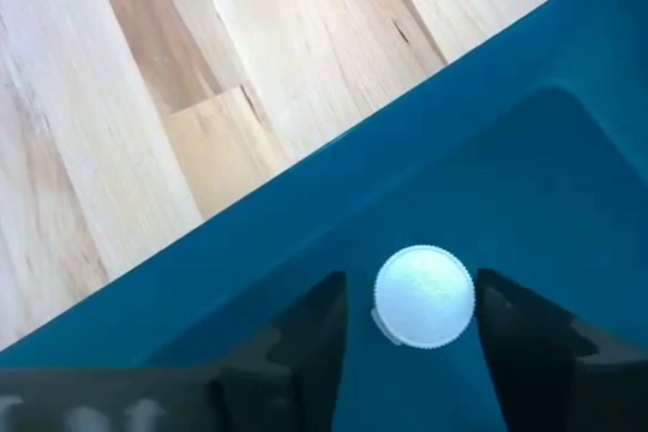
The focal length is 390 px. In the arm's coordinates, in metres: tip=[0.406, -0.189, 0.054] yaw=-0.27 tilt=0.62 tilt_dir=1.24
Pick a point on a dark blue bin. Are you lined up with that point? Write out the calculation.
Dark blue bin: at (603, 180)
Spot straight below the gripper: (406, 283)
Gap right in the picture ≈ 0.104 m
Gap up in the picture ≈ 0.055 m
Picture right, in the arm's axes = (cos(yaw), sin(yaw)) = (cos(-0.27), sin(-0.27)) = (0.964, -0.267)
Picture up, in the arm's axes = (-sin(yaw), cos(yaw)) = (0.267, 0.964)
Move = gap right * picture right + gap up * picture up = 0.104 * (0.964, -0.267) + 0.055 * (0.267, 0.964) = (0.115, 0.025) m
New position = tip + move = (0.406, -0.189) + (0.115, 0.025) = (0.521, -0.164) m
Distance to move = sqrt(0.115^2 + 0.025^2) = 0.118 m
Lined up (within 0.02 m)? 0.118 >= 0.02, so no
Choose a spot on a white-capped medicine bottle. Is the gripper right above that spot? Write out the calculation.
White-capped medicine bottle: at (423, 295)
Spot straight below the gripper: (406, 283)
Gap right in the picture ≈ 0.003 m
Gap up in the picture ≈ -0.004 m
Picture right, in the arm's axes = (cos(yaw), sin(yaw)) = (cos(-0.27), sin(-0.27)) = (0.964, -0.267)
Picture up, in the arm's axes = (-sin(yaw), cos(yaw)) = (0.267, 0.964)
Move = gap right * picture right + gap up * picture up = 0.003 * (0.964, -0.267) + (-0.004) * (0.267, 0.964) = (0.002, -0.005) m
New position = tip + move = (0.406, -0.189) + (0.002, -0.005) = (0.408, -0.194) m
Distance to move = sqrt(0.002^2 + (-0.005)^2) = 0.005 m
Lined up (within 0.02 m)? 0.005 < 0.02, so yes
